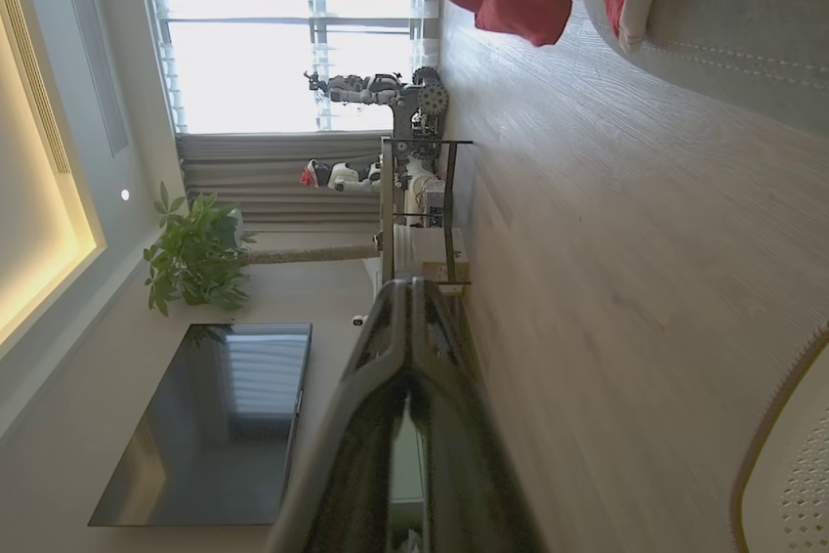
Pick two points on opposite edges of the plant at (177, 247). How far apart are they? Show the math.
Physical span ≈ 71.2 cm
Edges: (144, 250), (237, 243)
Apparent span = √((237 − 144)² + (250 − 243)²) = 93 px
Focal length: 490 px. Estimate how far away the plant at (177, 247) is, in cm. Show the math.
Distance = focal length × physical span / apparent span = 490 × 71.2 / 93 = 375.1 cm
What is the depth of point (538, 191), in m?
1.508
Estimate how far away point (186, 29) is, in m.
3.808
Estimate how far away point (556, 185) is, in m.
1.349
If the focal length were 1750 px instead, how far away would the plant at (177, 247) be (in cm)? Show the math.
Distance = focal length × physical span / apparent span = 1750 × 71.2 / 93 = 1339.8 cm
